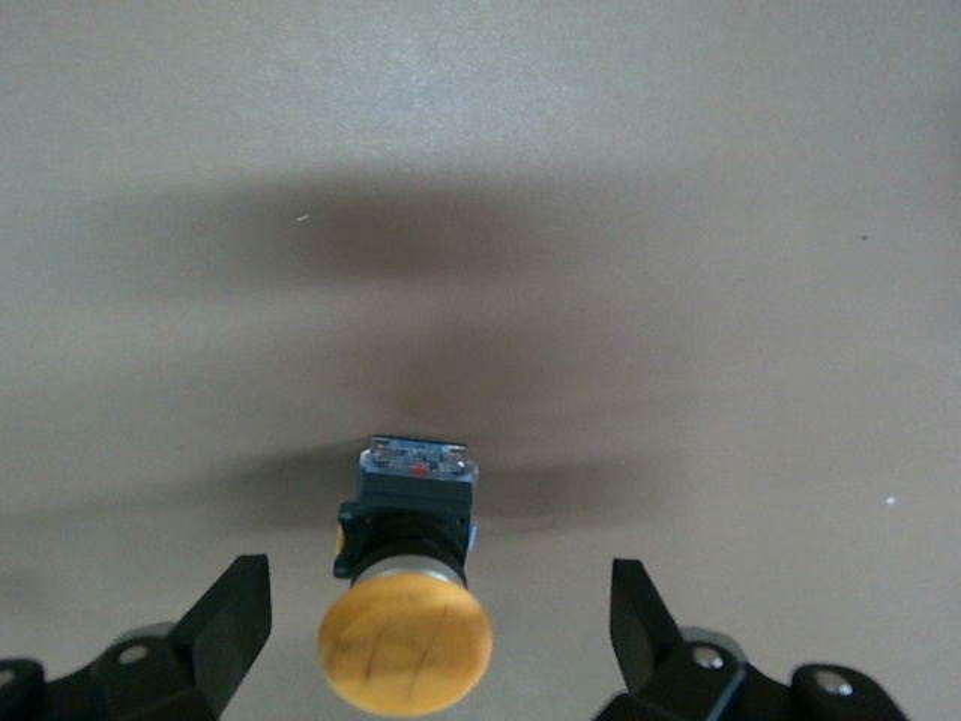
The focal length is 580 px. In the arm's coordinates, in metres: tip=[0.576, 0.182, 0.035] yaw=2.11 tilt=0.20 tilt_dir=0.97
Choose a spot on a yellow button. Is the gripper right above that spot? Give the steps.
Yellow button: at (406, 637)
Going straight down, the gripper lands at: (446, 574)
Gap right in the picture ≈ -0.009 m
Gap up in the picture ≈ 0.012 m, ignoring height (the point only appears below the landing spot because of the viewpoint)
Picture right, in the arm's axes = (cos(yaw), sin(yaw)) = (cos(2.11), sin(2.11)) = (-0.513, 0.858)
Picture up, in the arm's axes = (-sin(yaw), cos(yaw)) = (-0.858, -0.513)
Move = gap right * picture right + gap up * picture up = -0.009 * (-0.513, 0.858) + 0.012 * (-0.858, -0.513) = (-0.006, -0.014) m
New position = tip + move = (0.576, 0.182) + (-0.006, -0.014) = (0.570, 0.168) m
Distance to move = sqrt((-0.006)^2 + (-0.014)^2) = 0.015 m
Lined up (within 0.02 m)? 0.015 < 0.02, so yes
